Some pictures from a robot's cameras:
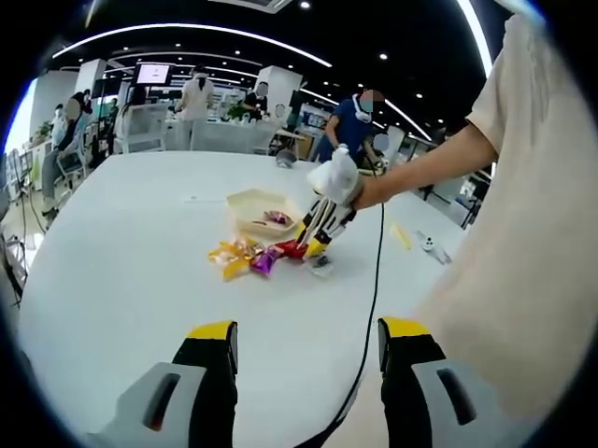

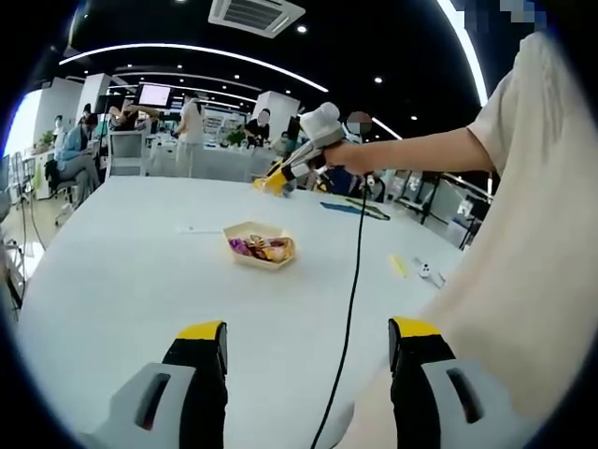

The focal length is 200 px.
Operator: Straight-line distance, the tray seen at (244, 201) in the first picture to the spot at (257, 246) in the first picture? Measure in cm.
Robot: 20.7 cm
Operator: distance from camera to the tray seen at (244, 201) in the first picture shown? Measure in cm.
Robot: 55.3 cm
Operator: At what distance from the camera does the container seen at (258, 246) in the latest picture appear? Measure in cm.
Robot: 50.2 cm
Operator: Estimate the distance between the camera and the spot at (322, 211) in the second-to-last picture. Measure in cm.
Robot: 37.4 cm
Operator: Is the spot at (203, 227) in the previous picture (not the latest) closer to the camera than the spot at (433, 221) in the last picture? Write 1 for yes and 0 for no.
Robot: 1
